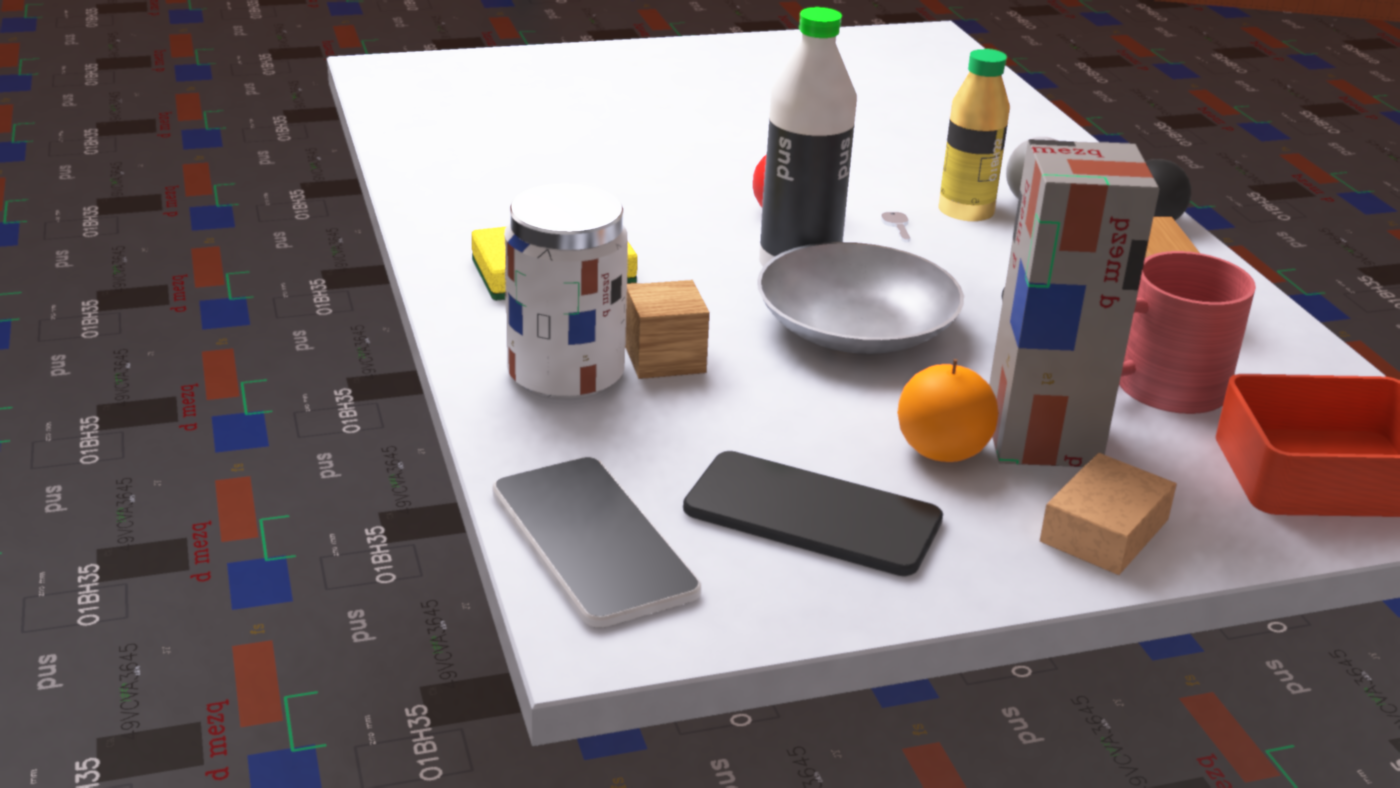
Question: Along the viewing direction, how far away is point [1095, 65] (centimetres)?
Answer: 408.4 centimeters

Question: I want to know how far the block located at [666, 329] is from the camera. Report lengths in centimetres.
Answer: 117.0 centimeters

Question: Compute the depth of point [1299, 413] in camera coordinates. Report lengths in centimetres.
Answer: 115.7 centimeters

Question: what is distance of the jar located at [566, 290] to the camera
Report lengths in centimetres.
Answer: 110.9 centimeters

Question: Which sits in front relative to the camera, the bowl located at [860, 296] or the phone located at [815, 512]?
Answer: The phone

